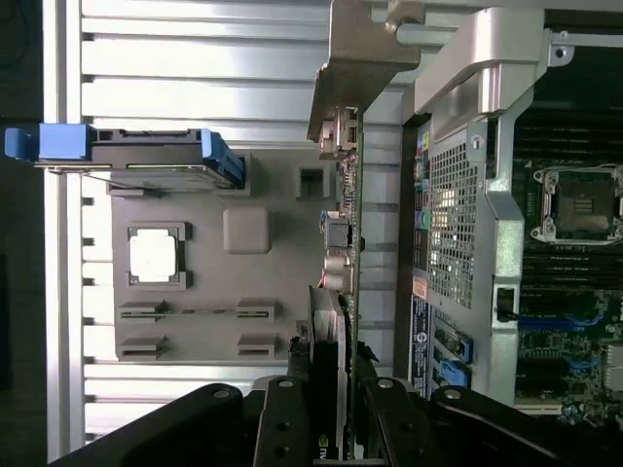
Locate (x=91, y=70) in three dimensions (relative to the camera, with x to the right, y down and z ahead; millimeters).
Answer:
(-215, -165, 373)

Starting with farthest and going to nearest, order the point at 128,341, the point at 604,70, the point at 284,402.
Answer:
the point at 128,341 > the point at 604,70 > the point at 284,402

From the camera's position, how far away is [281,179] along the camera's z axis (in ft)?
1.22

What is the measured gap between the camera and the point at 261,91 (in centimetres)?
37.6

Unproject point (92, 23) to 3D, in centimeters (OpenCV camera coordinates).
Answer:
(-21.4, -21.0, 37.2)

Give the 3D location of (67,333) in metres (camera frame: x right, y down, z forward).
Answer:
(-0.247, 0.097, 0.385)

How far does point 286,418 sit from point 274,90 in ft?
1.13

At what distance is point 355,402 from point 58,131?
8.52 inches

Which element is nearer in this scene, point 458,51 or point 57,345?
point 458,51

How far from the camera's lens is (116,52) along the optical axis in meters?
0.37

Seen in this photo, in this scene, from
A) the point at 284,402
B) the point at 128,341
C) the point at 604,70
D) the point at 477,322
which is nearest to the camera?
the point at 284,402

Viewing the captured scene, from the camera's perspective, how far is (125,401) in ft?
1.27

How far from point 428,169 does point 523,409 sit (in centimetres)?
25.1

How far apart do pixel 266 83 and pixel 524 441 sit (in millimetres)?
366

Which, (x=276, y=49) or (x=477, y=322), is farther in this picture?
(x=276, y=49)

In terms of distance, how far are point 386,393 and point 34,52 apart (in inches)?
60.31

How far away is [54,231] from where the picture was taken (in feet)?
1.24

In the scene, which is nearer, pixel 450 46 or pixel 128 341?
pixel 450 46

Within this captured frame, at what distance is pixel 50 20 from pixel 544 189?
508mm

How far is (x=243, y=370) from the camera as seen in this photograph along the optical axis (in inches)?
15.25

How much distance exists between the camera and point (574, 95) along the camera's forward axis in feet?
1.07

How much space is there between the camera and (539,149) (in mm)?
365

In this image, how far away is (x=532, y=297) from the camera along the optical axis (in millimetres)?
371
